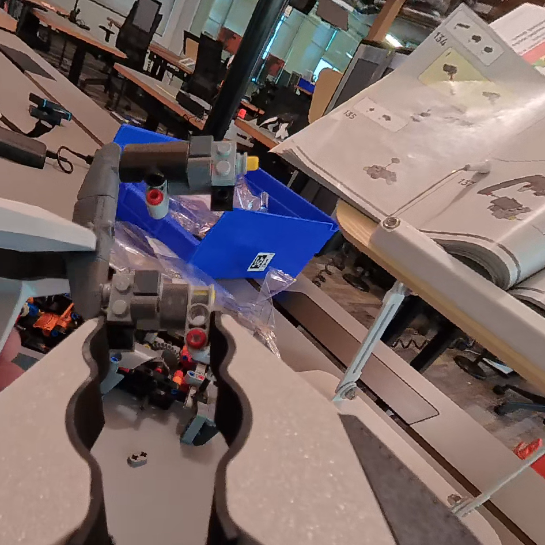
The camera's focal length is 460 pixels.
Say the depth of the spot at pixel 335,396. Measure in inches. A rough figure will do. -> ~19 inches
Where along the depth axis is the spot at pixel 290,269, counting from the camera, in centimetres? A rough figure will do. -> ~75 centimetres
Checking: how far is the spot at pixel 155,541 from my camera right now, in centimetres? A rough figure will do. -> ~23 centimetres
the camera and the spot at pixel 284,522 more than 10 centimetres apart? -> no
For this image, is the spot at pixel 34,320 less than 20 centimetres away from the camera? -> no
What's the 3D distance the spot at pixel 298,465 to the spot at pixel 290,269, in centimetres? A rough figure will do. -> ~67 centimetres
